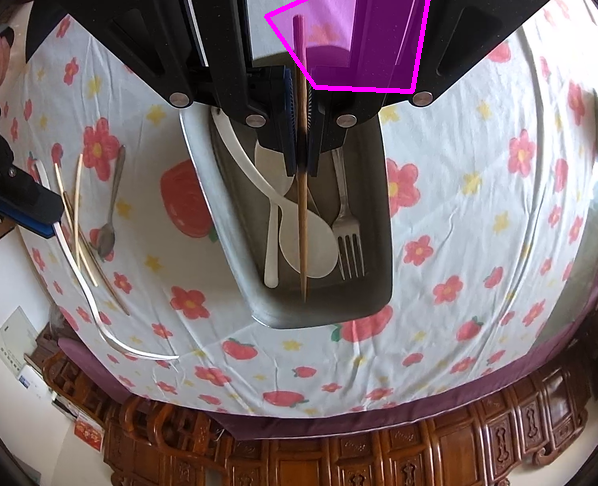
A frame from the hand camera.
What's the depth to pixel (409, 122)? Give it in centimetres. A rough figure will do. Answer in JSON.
{"estimate_cm": 17}

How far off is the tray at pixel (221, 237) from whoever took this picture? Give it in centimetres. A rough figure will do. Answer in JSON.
{"estimate_cm": 17}

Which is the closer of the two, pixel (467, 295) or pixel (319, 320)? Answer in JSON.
{"estimate": "pixel (319, 320)"}

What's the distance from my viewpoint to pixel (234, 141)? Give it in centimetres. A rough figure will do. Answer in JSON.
{"estimate_cm": 16}

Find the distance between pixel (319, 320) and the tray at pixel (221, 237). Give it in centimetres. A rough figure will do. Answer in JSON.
{"estimate_cm": 11}

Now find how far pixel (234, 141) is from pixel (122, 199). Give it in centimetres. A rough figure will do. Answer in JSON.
{"estimate_cm": 16}

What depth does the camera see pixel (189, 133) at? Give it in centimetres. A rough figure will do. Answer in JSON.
{"estimate_cm": 14}

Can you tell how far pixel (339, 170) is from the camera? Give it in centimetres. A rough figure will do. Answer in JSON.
{"estimate_cm": 20}

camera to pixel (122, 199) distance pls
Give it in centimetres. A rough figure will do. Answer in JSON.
{"estimate_cm": 21}

